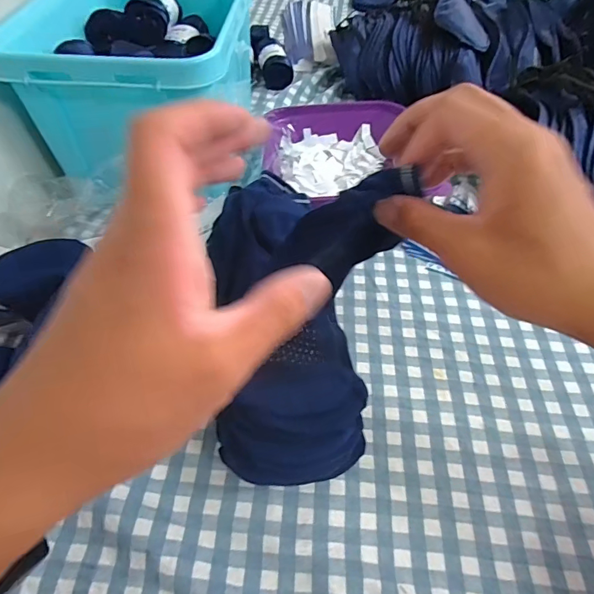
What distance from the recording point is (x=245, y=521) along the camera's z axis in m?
0.268

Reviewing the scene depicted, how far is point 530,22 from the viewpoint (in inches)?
21.32

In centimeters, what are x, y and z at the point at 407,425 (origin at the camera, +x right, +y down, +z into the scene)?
(8.1, 9.5, 31.0)

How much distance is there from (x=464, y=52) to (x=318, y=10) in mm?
373

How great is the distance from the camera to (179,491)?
0.280 meters

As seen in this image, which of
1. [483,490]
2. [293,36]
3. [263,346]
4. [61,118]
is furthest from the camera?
[293,36]

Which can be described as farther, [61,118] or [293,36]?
[293,36]

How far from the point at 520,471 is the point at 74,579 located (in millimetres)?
293

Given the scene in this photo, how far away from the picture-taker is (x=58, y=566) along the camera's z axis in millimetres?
254

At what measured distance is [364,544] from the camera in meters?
0.262

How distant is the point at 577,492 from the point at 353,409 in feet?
0.544

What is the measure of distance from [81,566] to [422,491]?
0.219 metres

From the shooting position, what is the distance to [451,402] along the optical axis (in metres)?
0.321

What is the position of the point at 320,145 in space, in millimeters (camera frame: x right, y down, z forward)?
(28, -180, 499)

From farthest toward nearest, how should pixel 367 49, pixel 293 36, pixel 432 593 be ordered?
pixel 293 36, pixel 367 49, pixel 432 593

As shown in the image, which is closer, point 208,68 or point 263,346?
point 263,346

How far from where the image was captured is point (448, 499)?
28.0 centimetres

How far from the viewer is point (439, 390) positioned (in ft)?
1.074

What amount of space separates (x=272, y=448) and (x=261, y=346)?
0.381 feet

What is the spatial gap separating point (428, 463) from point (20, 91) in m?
0.438

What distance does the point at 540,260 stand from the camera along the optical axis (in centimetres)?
18.3

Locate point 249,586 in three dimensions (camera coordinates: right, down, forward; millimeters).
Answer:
(-28, 170, 247)

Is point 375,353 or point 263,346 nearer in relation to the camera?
point 263,346
